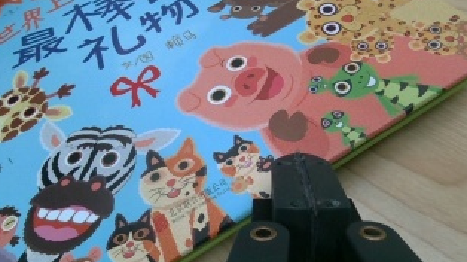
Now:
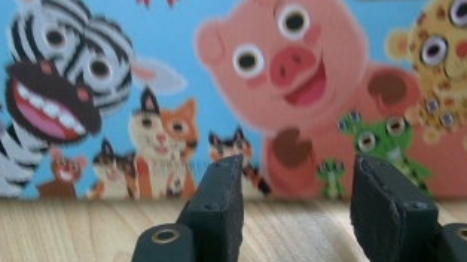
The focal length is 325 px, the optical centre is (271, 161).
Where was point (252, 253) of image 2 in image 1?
hidden
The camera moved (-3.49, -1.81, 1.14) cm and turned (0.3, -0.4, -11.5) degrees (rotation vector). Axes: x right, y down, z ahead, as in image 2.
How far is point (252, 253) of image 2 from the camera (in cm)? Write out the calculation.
Match in image 1: hidden, so can't triangulate
Estimated depth ≈ 15.3 cm
